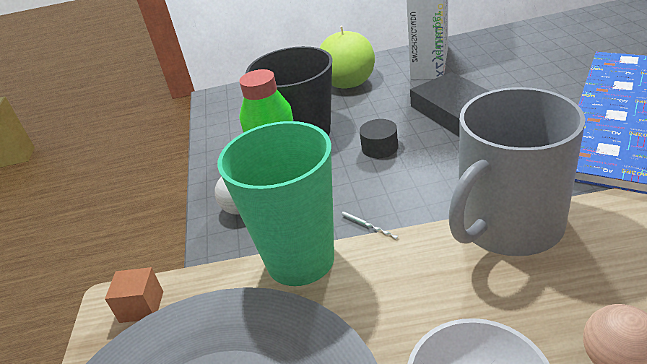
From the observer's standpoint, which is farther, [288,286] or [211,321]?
[288,286]

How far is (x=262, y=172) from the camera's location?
0.411 metres

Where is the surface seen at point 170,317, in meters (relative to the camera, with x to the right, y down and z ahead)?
(-0.111, 0.098, 0.386)

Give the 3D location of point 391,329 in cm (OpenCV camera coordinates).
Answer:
(4.7, 10.1, 36.6)

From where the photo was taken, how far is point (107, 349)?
36.9 cm

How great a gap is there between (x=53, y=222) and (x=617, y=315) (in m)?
2.124

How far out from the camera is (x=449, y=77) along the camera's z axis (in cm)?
58.6

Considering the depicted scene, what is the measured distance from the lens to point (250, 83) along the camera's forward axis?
44.7 centimetres

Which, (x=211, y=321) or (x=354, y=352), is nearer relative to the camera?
(x=354, y=352)

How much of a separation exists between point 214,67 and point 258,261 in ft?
1.475

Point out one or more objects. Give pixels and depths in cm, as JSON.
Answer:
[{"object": "mug", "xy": [515, 178], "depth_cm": 35.8}, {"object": "cap", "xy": [379, 138], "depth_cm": 51.3}, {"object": "cup", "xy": [287, 207], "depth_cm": 34.9}]

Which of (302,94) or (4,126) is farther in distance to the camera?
(4,126)

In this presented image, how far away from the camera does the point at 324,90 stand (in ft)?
1.720

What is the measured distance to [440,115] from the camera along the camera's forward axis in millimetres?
547

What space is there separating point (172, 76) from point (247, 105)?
7.701ft

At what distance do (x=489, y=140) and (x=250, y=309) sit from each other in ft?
0.750

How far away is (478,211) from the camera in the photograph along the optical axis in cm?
39.5

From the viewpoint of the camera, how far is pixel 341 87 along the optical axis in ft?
2.085
